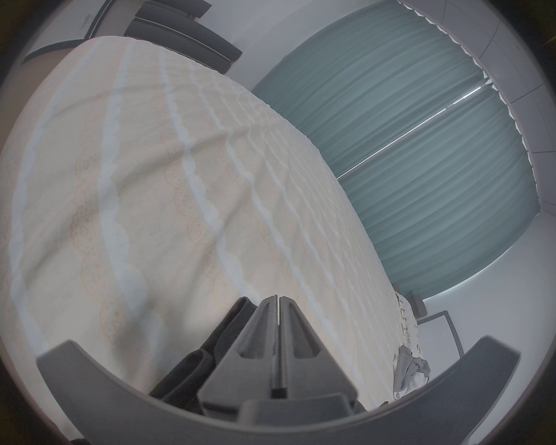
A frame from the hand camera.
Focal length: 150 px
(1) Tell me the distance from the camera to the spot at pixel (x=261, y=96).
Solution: 5.4ft.
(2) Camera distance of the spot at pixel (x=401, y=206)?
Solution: 3.9ft.
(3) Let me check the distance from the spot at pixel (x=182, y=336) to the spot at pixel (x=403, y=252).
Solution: 6.1ft.
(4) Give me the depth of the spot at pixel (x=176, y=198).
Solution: 0.4ft.
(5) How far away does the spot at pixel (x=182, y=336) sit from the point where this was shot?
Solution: 0.2ft.
